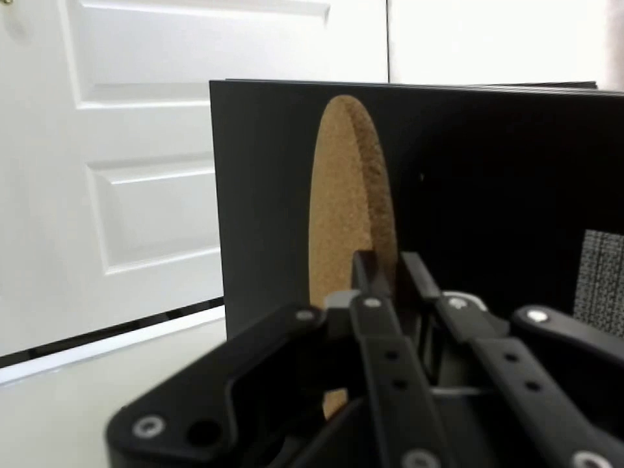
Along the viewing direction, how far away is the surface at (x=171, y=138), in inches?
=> 36.4in
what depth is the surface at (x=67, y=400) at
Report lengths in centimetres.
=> 78.5cm
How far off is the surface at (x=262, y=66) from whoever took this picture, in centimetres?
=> 101.9cm
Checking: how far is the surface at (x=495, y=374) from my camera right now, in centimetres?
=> 9.3cm
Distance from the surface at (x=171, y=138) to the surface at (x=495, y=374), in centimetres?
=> 91.3cm
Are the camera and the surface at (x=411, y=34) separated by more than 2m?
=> no
